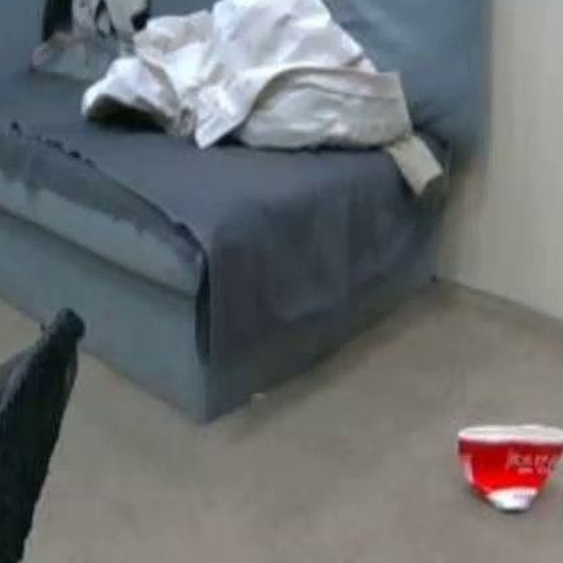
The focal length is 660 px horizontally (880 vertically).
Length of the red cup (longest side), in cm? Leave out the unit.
12.9
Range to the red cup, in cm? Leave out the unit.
91.0
